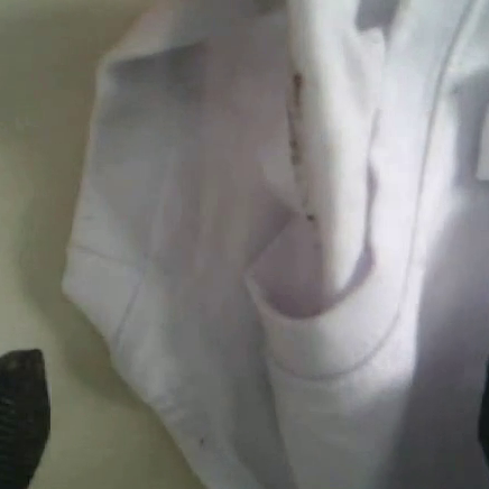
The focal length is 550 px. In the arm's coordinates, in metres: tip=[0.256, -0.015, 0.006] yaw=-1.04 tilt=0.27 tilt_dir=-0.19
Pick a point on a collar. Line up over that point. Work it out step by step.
Collar: pixel (329, 337)
Where the gripper would land: (272, 391)
Offset right in the image: about 0.009 m
Offset up in the image: about 0.016 m
Image right, in the arm's axes = (cos(yaw), sin(yaw)) = (cos(-1.04), sin(-1.04)) = (0.506, -0.862)
Image up, in the arm's axes = (-sin(yaw), cos(yaw)) = (0.862, 0.506)
Move = offset right * image right + offset up * image up = 0.009 * (0.506, -0.862) + 0.016 * (0.862, 0.506) = (0.018, 0.000) m
Goal = tip + move = (0.256, -0.015) + (0.018, 0.000) = (0.274, -0.015) m
Length of the move = sqrt(0.018^2 + 0.000^2) = 0.018 m
Already lined up (within 0.02 m)? 0.018 < 0.02, so yes
